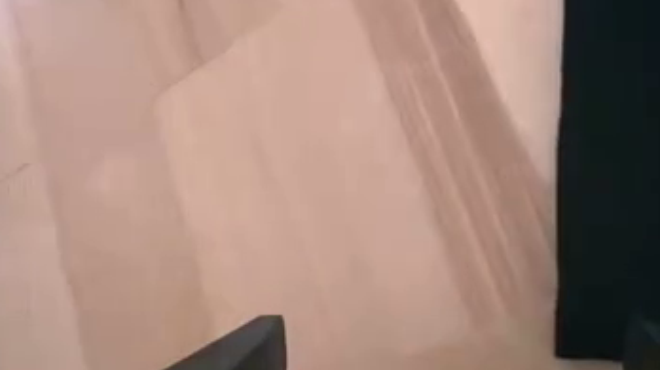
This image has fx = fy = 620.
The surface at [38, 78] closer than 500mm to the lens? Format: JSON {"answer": true}
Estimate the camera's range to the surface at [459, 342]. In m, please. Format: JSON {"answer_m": 0.135}
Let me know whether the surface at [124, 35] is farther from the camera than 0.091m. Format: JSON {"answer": true}
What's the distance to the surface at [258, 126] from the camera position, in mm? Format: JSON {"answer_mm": 174}
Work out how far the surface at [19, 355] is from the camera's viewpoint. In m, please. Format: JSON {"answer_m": 0.200}
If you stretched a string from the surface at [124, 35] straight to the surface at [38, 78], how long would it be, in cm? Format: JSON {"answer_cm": 3.8}
